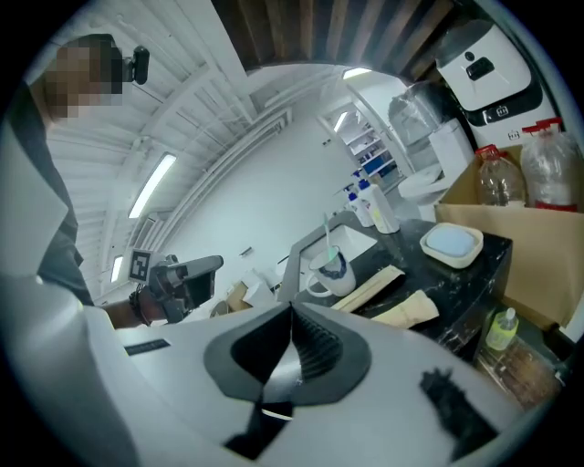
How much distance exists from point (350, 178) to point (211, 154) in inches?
105.22

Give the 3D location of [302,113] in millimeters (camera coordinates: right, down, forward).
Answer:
(187, -2400, 2262)

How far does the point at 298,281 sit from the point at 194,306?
34.2 cm

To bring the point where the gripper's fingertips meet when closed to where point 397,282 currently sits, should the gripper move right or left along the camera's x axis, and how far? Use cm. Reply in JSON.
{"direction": "right", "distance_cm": 19.6}

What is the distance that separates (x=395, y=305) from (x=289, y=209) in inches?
96.53

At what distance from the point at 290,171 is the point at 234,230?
159.8cm

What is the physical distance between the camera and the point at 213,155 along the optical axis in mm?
2189

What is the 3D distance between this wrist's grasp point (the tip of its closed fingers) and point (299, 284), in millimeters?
383

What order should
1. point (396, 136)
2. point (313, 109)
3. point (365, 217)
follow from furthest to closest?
1. point (313, 109)
2. point (396, 136)
3. point (365, 217)

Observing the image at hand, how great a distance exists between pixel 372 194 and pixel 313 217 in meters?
2.25

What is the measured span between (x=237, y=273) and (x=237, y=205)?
4.707 ft

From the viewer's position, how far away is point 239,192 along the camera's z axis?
2534 mm

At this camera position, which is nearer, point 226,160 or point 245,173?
point 226,160

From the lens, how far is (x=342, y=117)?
10.117ft

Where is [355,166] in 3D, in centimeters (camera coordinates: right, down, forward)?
(120.8, -128.1, 238.9)

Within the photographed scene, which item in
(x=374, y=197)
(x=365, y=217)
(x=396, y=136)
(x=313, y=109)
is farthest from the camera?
(x=313, y=109)

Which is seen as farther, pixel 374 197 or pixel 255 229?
pixel 255 229

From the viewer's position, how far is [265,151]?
7.885ft

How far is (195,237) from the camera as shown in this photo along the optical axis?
106.74 inches

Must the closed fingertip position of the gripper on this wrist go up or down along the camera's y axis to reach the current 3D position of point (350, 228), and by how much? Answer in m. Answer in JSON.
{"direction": "up", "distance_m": 0.072}

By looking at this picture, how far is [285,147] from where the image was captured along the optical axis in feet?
7.81

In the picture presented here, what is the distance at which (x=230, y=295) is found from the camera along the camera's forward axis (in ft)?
7.13

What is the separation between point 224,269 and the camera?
2792mm

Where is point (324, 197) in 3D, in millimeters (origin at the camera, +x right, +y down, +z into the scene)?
(584, -654, 2495)

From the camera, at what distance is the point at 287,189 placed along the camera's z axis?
8.194 ft

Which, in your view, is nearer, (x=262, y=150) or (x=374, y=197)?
(x=374, y=197)

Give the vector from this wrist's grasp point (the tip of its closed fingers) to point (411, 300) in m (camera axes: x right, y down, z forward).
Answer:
(0.171, 0.042, 0.038)
